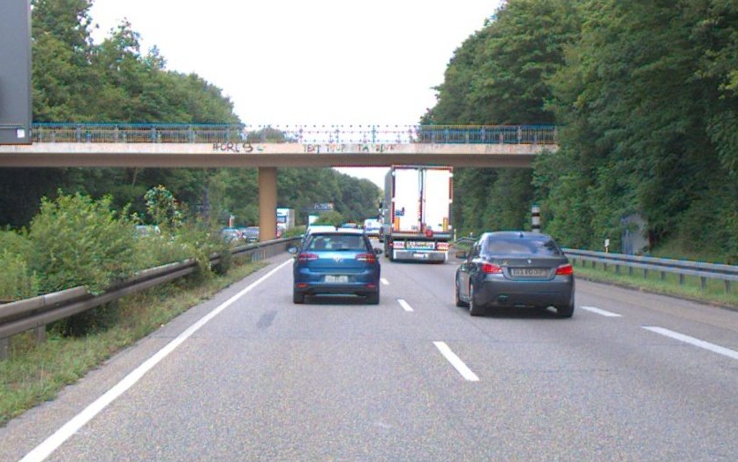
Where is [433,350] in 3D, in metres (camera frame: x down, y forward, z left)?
(1.45, 18.23, -0.83)

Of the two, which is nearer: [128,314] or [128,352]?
[128,352]

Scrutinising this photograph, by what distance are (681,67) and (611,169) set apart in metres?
16.8

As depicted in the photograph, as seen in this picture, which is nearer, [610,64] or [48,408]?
[48,408]

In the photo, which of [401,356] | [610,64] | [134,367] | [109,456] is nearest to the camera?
[109,456]

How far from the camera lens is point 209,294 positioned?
101ft

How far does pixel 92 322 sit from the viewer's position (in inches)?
738

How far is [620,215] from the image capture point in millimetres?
50447

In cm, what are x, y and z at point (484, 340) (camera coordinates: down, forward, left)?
(144, 1969, -159)

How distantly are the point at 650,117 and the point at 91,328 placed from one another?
27336 millimetres

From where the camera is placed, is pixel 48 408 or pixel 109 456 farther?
pixel 48 408

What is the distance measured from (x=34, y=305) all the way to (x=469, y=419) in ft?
16.4

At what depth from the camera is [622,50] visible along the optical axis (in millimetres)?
43954

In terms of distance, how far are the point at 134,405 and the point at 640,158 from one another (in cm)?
4403

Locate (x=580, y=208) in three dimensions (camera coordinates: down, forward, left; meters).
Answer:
(-0.97, 63.29, -9.35)

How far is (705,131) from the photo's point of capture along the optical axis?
41.6m

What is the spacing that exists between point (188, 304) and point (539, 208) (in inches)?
2052

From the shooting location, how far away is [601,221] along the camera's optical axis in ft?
189

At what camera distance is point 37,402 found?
12.1 meters

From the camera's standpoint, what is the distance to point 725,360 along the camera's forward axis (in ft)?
57.0

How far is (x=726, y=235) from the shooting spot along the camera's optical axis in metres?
42.7

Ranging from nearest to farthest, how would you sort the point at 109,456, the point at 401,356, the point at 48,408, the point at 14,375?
the point at 109,456 < the point at 48,408 < the point at 14,375 < the point at 401,356

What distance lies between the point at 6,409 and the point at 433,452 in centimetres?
353
